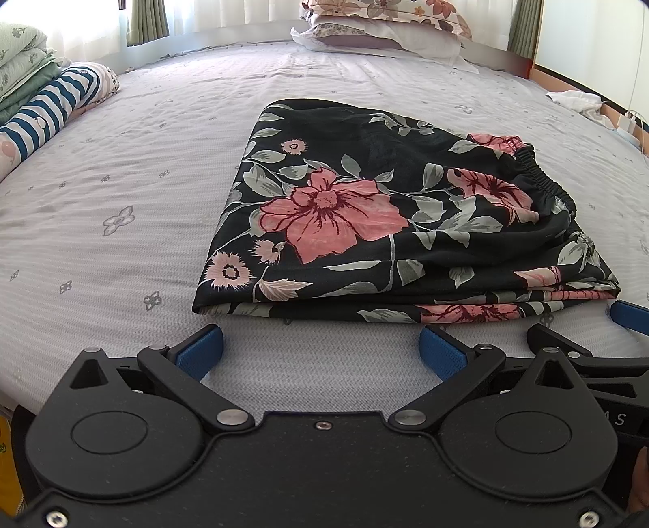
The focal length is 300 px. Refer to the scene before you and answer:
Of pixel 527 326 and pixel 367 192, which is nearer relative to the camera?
pixel 527 326

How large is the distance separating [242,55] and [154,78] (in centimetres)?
38.0

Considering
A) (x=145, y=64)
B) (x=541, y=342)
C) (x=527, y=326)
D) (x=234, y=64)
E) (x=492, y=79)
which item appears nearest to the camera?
(x=541, y=342)

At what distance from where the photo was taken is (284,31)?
1293mm

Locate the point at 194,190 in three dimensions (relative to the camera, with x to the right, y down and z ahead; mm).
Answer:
(-111, -56, 239)

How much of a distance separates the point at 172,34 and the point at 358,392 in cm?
189.3

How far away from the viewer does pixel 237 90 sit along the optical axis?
1.636 feet

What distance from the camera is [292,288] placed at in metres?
0.145

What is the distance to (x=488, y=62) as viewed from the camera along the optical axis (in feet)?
4.465

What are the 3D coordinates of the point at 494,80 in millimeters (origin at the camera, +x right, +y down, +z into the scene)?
(679, -697, 921)

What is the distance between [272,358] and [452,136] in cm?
26.8

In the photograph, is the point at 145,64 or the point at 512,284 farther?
the point at 145,64

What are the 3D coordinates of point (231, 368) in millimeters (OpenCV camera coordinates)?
(-43, 53, 130)

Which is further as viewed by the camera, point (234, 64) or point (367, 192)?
point (234, 64)

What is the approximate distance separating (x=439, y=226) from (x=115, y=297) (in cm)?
21.8

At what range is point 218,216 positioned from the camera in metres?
0.213

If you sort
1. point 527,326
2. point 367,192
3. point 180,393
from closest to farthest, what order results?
point 180,393, point 527,326, point 367,192

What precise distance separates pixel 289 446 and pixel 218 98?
543mm

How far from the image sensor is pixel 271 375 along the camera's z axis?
0.129 m

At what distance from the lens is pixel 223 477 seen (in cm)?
4.2

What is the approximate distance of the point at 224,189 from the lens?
0.784 feet

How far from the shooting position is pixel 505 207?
194 millimetres

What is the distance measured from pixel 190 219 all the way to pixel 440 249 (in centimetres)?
17.5
